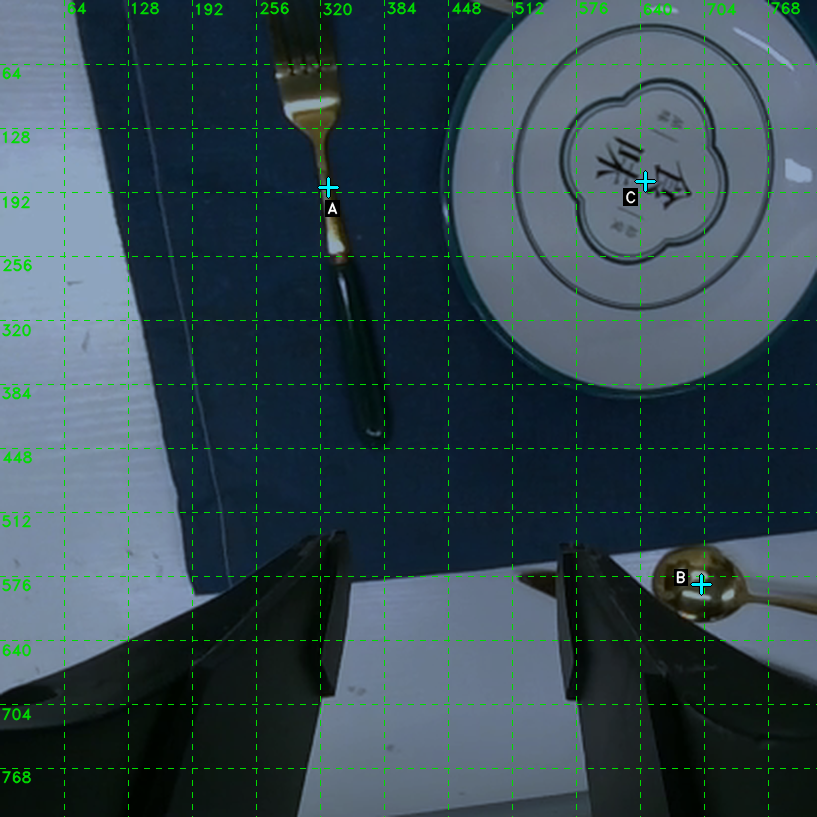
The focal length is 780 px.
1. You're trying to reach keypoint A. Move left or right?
Left, as far as I can tell.
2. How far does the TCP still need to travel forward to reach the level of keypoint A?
21.6 centimeters more.
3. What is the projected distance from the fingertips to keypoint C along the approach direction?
Approximately 23.3 centimeters.
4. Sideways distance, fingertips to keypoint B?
About 12.0 centimeters right.
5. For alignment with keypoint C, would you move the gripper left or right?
Right, judging by the image.
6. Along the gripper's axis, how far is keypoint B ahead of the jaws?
About 13.1 centimeters along the axis.
